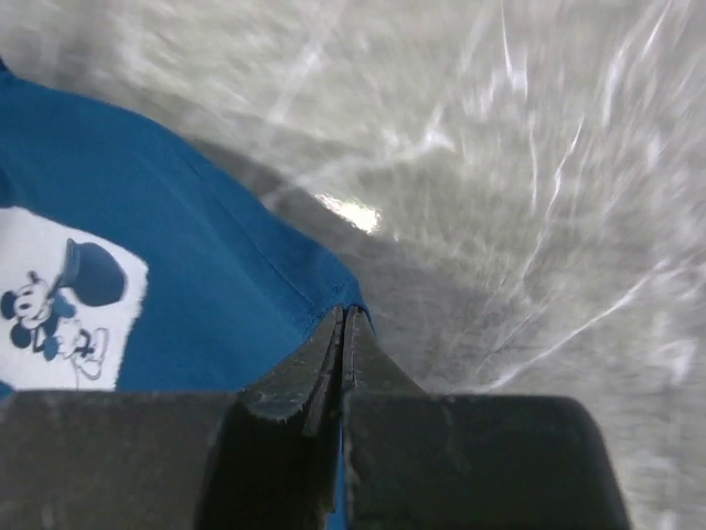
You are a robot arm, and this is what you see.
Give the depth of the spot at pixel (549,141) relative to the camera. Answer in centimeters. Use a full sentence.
The spot at pixel (549,141) sits 29.5 cm from the camera.
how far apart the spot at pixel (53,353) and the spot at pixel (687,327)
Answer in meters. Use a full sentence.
A straight line from the spot at pixel (53,353) to the spot at pixel (687,327) would be 0.523 m long.
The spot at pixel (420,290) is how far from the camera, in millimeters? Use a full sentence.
Looking through the camera, the spot at pixel (420,290) is about 318 mm away.
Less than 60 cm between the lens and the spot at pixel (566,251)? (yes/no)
Yes.
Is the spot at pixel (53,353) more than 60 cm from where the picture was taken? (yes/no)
No.
